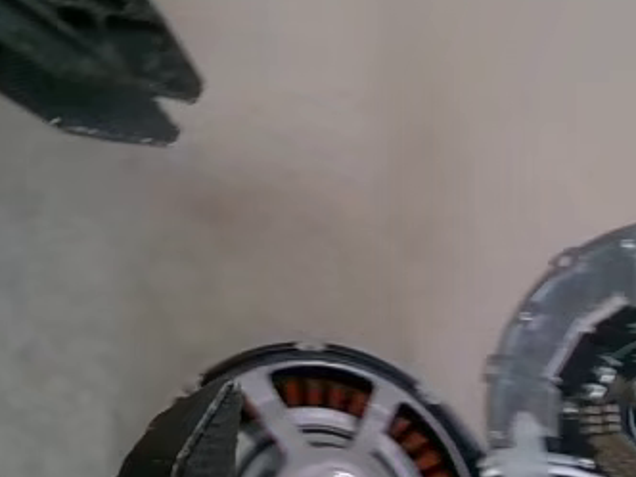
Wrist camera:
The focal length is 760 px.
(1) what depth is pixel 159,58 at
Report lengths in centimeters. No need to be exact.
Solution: 16 cm.
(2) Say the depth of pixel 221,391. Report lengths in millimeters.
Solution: 99 mm.
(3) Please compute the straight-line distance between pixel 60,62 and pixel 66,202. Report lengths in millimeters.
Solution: 100 mm.
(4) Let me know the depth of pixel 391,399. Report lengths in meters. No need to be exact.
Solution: 0.16 m.
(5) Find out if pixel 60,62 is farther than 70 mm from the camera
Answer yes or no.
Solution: Yes.
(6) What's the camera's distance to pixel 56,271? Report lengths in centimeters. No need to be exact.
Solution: 23 cm.
